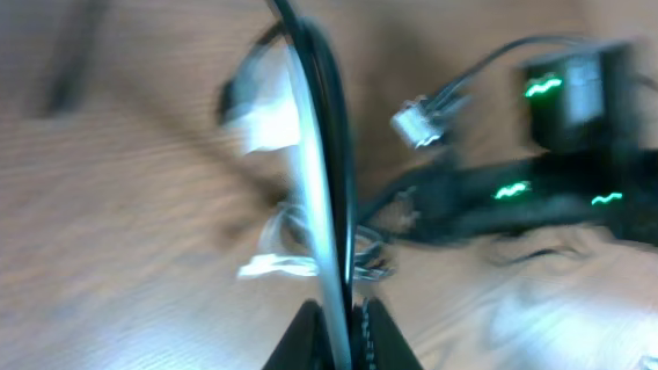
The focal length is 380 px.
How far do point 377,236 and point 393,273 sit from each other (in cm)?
4.9

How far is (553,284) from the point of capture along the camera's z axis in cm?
50.6

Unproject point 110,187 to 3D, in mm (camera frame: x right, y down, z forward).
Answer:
(-148, 2, 260)

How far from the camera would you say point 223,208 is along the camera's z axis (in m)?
0.296

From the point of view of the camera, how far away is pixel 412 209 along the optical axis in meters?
0.294

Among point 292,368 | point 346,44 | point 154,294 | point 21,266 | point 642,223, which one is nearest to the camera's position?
point 292,368

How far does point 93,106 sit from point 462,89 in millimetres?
391

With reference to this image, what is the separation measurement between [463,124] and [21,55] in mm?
418

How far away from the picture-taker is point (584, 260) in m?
0.557

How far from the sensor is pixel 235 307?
0.290m

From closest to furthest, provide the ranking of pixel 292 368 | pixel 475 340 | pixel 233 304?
pixel 292 368
pixel 233 304
pixel 475 340

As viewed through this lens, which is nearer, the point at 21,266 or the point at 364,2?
the point at 21,266

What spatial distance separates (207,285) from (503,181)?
230 millimetres

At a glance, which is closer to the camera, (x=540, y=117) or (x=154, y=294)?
(x=540, y=117)

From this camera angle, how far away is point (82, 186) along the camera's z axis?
253 mm

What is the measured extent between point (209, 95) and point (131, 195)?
0.096m

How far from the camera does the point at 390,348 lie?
6.7 centimetres

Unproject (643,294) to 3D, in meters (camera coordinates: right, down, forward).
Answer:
(0.565, 0.196, 0.644)

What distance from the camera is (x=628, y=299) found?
2.005 ft

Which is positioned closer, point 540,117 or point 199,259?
point 540,117

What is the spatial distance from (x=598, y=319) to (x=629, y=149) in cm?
47.2

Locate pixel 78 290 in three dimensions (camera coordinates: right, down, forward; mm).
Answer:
(-159, 67, 243)

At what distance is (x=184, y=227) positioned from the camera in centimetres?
28.0
